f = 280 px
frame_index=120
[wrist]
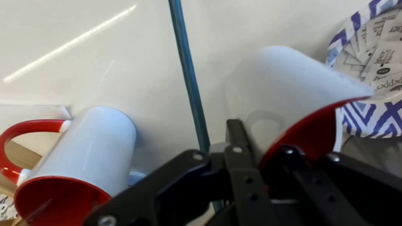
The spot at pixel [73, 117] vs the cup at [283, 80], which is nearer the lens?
The cup at [283, 80].

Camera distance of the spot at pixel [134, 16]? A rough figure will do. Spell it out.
Ten inches.

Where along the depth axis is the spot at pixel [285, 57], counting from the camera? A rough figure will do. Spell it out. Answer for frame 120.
Seven inches.

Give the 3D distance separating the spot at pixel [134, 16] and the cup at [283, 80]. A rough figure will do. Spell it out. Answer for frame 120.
Six inches.

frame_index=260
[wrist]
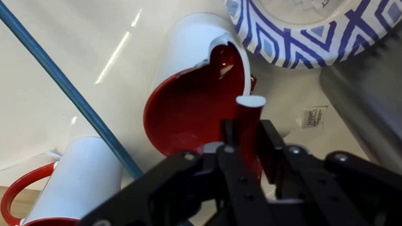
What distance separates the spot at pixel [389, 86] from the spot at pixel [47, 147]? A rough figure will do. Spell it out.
Fourteen inches.

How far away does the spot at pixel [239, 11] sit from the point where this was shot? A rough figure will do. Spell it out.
Eight inches.

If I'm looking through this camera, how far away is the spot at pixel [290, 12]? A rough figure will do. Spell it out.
Ten inches.

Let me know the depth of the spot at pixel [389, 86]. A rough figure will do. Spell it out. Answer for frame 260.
Nine inches.

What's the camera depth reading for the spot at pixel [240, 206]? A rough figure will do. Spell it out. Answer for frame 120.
Three inches.

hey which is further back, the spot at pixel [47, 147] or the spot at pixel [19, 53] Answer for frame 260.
The spot at pixel [47, 147].

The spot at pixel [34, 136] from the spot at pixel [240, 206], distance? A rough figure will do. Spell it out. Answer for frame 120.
Thirteen inches.

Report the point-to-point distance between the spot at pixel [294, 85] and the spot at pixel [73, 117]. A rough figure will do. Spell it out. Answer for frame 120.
Ten inches.

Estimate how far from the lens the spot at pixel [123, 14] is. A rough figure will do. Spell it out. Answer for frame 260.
Ten inches.

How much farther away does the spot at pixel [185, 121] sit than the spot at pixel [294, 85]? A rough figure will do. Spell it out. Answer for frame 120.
Seven inches.

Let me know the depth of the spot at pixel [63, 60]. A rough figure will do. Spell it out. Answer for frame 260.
Eleven inches.

